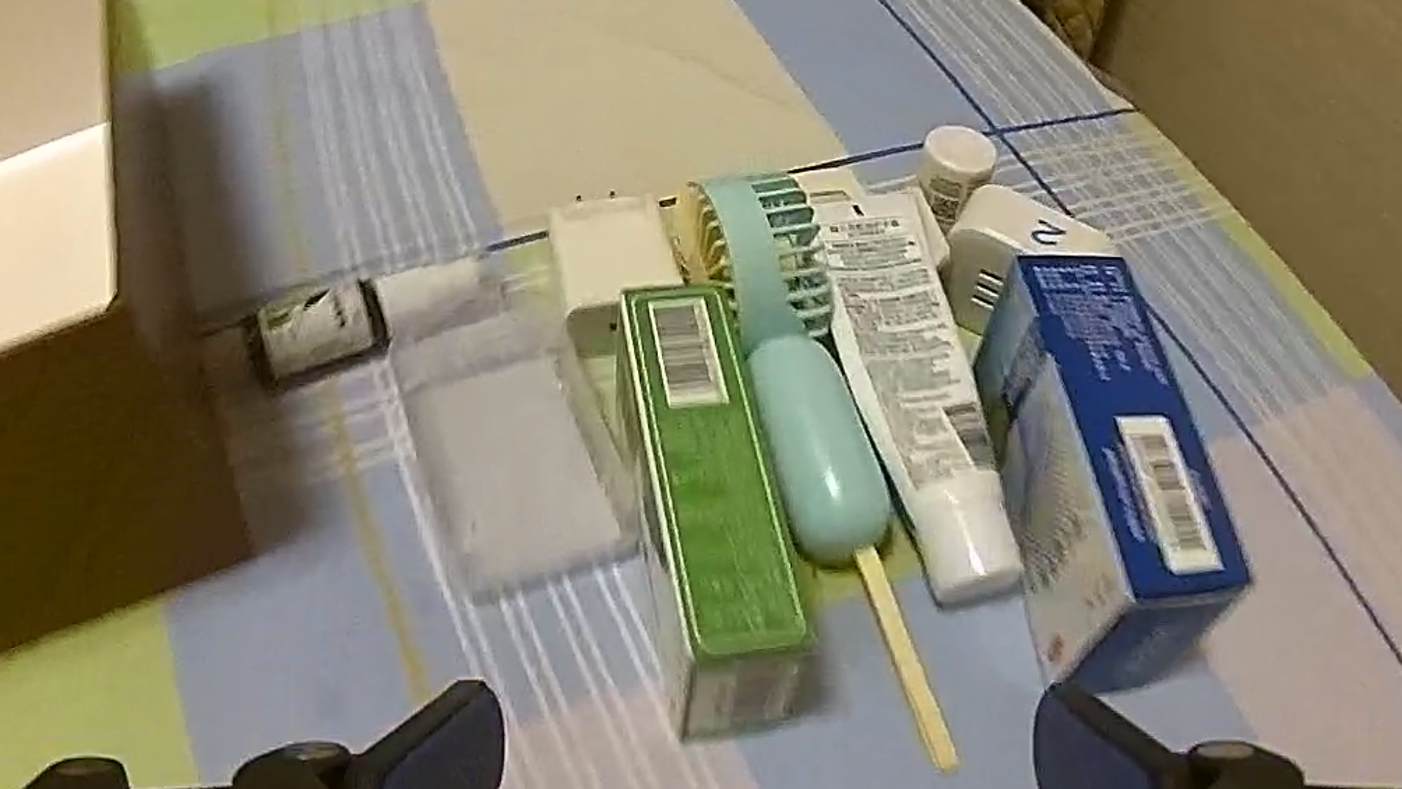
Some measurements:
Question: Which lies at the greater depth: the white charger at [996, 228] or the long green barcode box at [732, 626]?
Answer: white charger

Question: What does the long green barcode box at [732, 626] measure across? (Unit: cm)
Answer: 3.3

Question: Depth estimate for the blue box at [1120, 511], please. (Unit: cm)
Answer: 26.1

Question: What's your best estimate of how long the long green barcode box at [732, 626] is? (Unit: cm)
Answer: 12.5

